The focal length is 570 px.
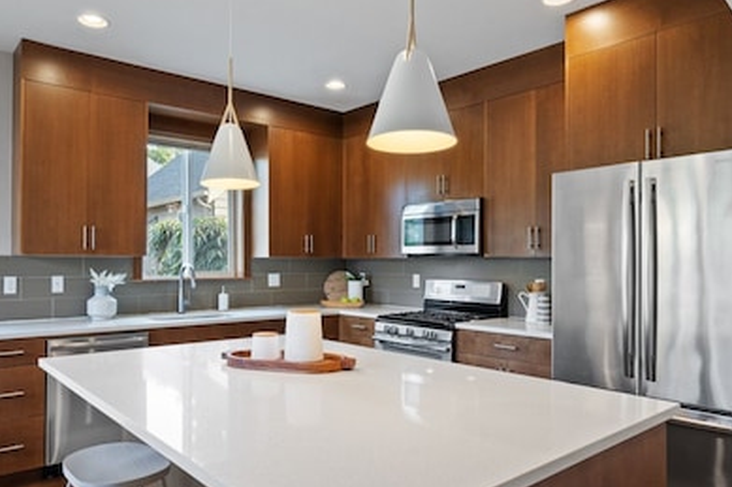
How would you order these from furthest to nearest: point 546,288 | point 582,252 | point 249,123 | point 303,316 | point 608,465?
point 249,123 → point 546,288 → point 582,252 → point 303,316 → point 608,465

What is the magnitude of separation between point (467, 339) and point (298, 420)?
7.57 feet

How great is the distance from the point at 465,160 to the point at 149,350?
2562mm

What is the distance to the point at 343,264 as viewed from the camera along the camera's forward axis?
17.9 feet

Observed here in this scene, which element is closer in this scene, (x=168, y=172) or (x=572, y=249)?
(x=572, y=249)

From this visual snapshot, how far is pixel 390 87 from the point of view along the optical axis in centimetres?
170

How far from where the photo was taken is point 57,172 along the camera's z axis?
11.5 ft

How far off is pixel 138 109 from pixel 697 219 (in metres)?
3.35

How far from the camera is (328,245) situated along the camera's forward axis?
4.96 m

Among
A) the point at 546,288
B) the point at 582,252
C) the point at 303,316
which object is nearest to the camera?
the point at 303,316

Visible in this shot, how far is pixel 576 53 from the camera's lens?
306 centimetres

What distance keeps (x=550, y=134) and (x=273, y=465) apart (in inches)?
120

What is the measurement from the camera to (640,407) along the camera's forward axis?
1.59m

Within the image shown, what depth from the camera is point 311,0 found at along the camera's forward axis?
2926mm

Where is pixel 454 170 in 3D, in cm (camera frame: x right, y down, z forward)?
(63, -52, 417)

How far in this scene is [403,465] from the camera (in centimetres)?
112

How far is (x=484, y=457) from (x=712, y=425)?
1707 millimetres

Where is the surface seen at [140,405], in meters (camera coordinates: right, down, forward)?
(-0.63, 0.45, 1.55)

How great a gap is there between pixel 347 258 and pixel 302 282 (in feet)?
1.53

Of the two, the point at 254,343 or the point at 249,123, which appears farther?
the point at 249,123

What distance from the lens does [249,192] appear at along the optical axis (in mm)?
4826

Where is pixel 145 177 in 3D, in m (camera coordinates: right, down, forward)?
(-1.52, -0.45, 3.89)

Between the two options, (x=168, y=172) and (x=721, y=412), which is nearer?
(x=721, y=412)
